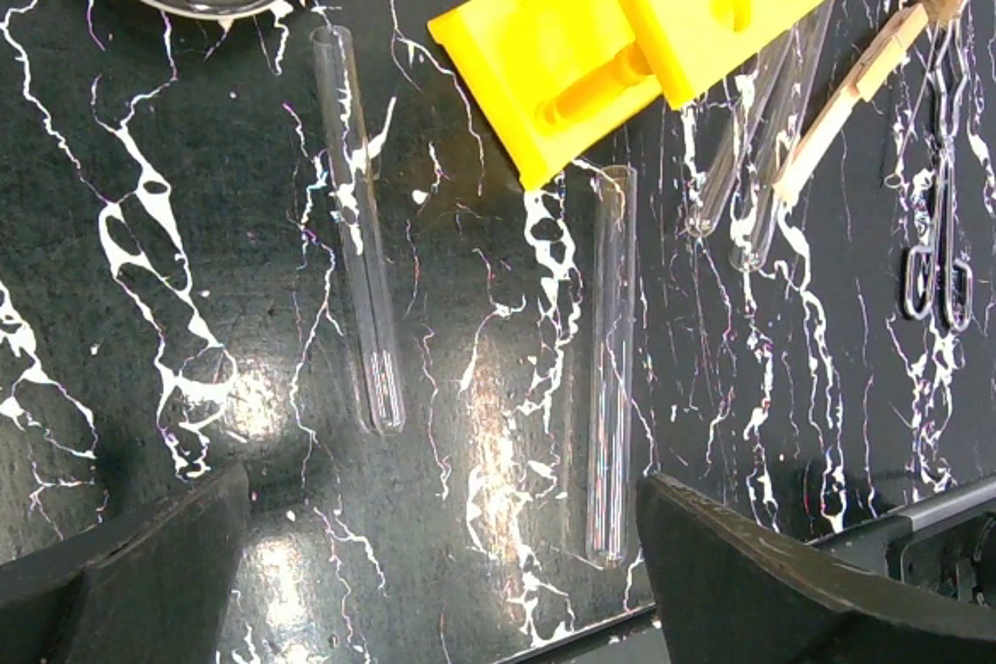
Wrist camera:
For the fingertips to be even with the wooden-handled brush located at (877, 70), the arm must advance 0.315 m.
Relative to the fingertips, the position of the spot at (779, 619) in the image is lower.
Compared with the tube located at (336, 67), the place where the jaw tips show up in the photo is lower.
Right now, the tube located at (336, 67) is 0.180 m from the gripper tips.
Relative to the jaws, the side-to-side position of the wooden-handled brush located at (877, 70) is 0.247 m right.
